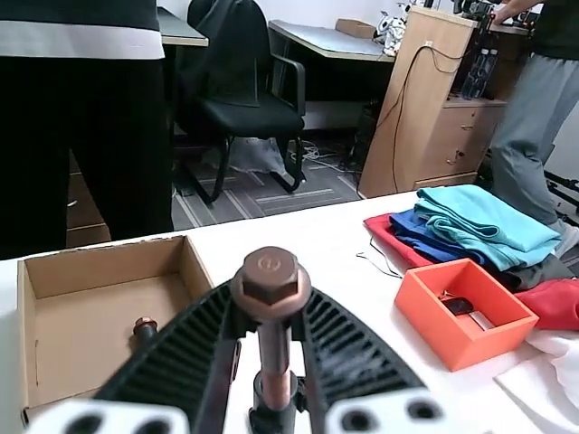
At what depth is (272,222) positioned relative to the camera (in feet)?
1.868

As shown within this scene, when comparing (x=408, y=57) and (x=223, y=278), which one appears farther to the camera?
(x=408, y=57)

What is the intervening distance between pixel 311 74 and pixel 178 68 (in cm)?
71.3

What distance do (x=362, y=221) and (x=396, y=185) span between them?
1320mm

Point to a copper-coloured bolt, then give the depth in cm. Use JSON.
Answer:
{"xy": [270, 276], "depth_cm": 11.0}

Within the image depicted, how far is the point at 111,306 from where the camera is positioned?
0.401m

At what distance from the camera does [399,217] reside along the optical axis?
589mm

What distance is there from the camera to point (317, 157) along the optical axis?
7.497ft

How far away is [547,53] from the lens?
1333 millimetres

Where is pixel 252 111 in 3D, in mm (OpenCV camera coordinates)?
(-153, -430, 1683)

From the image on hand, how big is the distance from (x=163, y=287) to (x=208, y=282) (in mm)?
76

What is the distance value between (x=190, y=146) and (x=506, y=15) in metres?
1.413

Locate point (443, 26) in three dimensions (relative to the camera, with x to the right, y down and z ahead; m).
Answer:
(0.571, -0.704, 1.524)

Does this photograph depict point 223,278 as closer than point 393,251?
Yes

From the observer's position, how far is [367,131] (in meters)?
2.166

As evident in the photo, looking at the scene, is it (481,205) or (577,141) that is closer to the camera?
(481,205)

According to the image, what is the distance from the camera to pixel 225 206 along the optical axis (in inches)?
68.25

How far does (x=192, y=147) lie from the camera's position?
1989 millimetres
